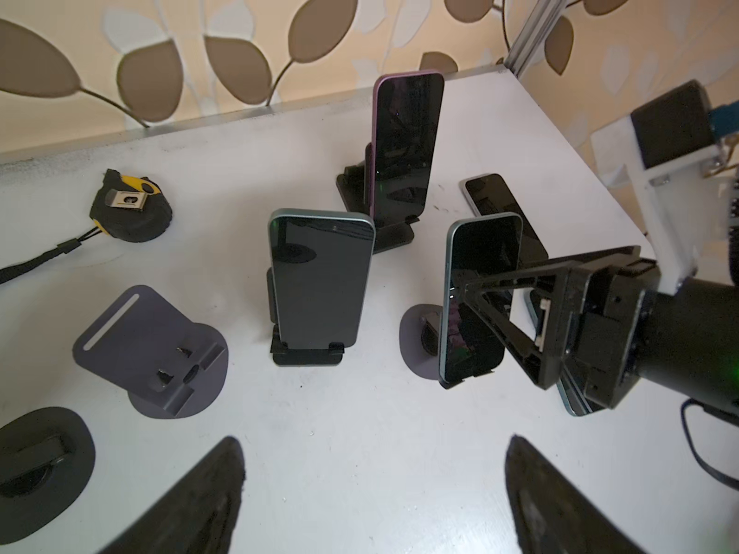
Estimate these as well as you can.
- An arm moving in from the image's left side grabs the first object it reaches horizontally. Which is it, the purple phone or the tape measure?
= the tape measure
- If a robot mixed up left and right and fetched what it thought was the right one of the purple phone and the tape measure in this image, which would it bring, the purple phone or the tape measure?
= the tape measure
